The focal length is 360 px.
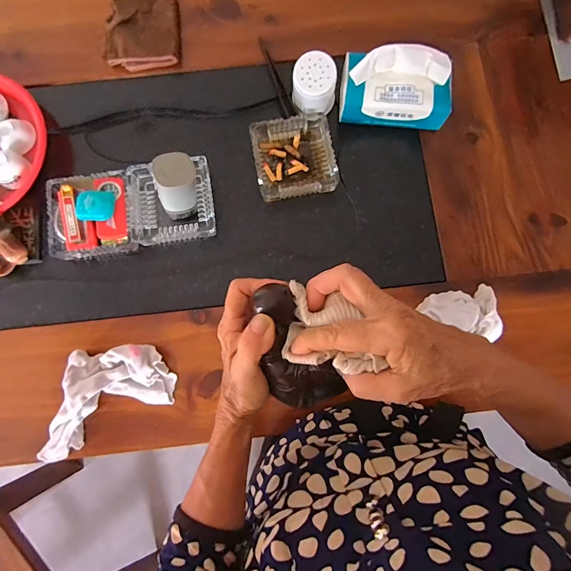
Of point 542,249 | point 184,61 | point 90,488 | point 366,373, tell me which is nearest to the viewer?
point 366,373

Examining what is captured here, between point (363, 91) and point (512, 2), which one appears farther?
point (512, 2)

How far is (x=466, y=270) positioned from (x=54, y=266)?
63.3 cm

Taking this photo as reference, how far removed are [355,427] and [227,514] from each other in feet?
0.53

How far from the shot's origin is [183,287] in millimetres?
555

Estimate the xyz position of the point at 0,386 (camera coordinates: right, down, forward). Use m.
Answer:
(-0.407, 0.144, 0.520)

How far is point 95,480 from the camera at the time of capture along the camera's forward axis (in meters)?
1.18

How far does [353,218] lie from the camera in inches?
22.30

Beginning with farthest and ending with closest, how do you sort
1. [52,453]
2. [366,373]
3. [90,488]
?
[90,488] > [52,453] > [366,373]

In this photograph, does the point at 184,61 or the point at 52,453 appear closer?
the point at 52,453

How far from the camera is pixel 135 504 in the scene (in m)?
1.19

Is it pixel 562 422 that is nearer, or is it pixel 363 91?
pixel 562 422

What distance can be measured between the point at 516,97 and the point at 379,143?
235 mm

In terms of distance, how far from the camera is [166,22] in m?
0.59

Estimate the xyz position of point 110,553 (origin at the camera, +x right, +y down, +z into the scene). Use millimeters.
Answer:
(-557, 853, 1158)

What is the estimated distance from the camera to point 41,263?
567mm

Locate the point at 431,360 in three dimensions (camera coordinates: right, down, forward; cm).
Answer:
(9.8, 5.0, 24.4)

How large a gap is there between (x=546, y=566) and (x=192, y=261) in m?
0.50

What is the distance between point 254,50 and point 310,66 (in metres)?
0.16

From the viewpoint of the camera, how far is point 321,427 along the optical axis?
0.41 meters

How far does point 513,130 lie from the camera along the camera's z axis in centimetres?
57.9

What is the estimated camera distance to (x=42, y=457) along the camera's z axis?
47.8 centimetres

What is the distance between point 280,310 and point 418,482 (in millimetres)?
164
